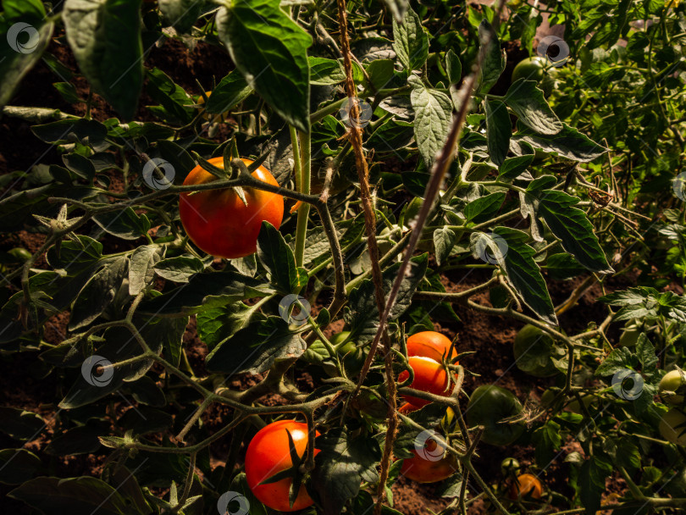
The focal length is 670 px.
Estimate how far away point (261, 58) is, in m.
0.271
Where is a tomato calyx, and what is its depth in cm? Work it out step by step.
Pixel: (291, 471)
Endpoints: (290, 431), (290, 506)
Apparent size = 506 - 431 = 75 px
Physical size ~ 4.7 cm
Distance from the camera = focal length * physical size / apparent size = 670 * 4.7 / 75 = 42.0 cm
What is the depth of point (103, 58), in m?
0.248
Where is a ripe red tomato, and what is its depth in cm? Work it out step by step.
Pixel: (228, 213)
Endpoints: (181, 217), (283, 209)
Apparent size = sqrt((283 - 181)**2 + (217 - 209)**2) = 102 px
Physical size ~ 6.4 cm
Distance from the camera = focal length * physical size / apparent size = 670 * 6.4 / 102 = 42.0 cm
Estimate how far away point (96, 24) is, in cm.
24.9
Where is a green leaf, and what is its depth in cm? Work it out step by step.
Pixel: (206, 294)
Endpoints: (138, 309), (262, 282)
Apparent size = sqrt((262 - 138)**2 + (309 - 282)**2) = 127 px
Physical size ~ 7.6 cm
Distance from the camera = focal length * physical size / apparent size = 670 * 7.6 / 127 = 40.1 cm
